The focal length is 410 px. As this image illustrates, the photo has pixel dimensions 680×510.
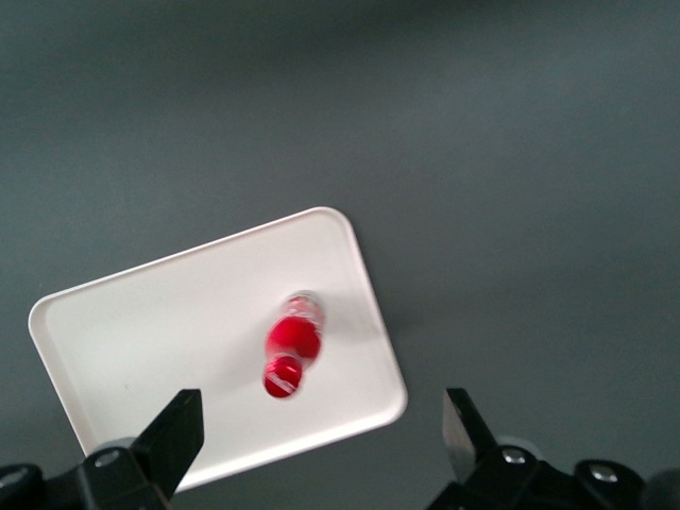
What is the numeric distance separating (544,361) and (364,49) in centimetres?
41.3

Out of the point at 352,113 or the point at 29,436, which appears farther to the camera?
the point at 29,436

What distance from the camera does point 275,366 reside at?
1.054ft

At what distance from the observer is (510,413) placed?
1.615 ft

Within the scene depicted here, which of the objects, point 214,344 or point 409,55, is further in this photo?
point 214,344

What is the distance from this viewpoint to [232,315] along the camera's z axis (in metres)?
0.47

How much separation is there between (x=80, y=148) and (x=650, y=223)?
647mm

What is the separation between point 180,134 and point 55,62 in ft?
0.49

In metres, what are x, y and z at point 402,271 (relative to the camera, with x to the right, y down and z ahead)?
(0.066, 0.018, 0.469)

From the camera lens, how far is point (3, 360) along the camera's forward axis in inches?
18.47

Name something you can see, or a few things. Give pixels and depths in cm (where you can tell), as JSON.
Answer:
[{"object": "tray", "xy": [129, 320], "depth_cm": 46.9}, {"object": "coke bottle", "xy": [289, 356]}]

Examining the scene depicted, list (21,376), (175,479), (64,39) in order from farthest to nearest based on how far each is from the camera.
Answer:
(21,376), (64,39), (175,479)

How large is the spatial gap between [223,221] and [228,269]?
2.14 inches

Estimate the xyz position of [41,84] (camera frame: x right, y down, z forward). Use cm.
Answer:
(-32.5, -18.4, 43.5)

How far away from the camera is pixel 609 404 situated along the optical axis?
492 mm

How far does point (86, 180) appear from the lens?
1.474ft

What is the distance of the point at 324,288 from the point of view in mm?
470

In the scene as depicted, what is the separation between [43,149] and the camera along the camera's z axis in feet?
1.46
